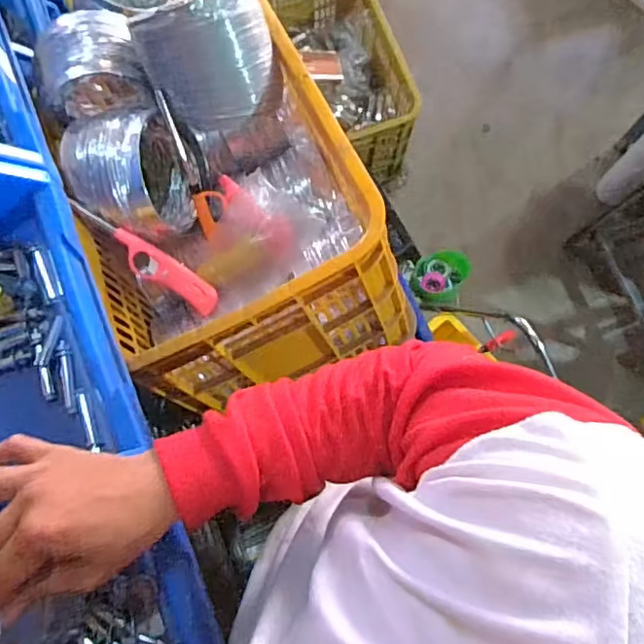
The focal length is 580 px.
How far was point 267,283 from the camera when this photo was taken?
736mm

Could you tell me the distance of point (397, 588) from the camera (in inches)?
10.65

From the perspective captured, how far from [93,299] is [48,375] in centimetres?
9.2

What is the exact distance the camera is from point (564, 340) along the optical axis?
5.187 ft

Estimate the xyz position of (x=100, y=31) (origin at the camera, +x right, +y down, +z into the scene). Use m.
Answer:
(-0.290, -0.380, 0.753)

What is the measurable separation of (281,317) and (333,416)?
9.95 inches

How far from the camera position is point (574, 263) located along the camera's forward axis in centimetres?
159.8

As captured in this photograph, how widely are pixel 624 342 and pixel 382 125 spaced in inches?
33.93

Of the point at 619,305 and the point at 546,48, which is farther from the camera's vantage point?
the point at 546,48

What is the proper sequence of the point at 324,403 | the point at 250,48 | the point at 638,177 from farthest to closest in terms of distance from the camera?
the point at 638,177
the point at 250,48
the point at 324,403

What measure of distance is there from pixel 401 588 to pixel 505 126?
5.410 feet

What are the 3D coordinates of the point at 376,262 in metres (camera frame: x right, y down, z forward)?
(0.061, -0.066, 0.639)

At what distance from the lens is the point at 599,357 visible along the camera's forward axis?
1561 mm

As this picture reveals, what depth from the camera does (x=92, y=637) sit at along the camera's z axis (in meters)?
0.50

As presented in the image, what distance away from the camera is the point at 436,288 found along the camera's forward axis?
50.01 inches

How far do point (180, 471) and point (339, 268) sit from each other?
28.7cm

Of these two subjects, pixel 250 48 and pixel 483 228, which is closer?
pixel 250 48

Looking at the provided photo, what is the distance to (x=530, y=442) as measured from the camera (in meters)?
0.27

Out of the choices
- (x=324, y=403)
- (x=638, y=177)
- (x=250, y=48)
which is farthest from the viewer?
(x=638, y=177)

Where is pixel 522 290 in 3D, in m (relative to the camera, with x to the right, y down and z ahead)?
(0.554, -0.087, 1.588)

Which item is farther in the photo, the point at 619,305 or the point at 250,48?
the point at 619,305

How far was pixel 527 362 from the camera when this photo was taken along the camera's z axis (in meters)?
1.09

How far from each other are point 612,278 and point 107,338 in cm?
141.3
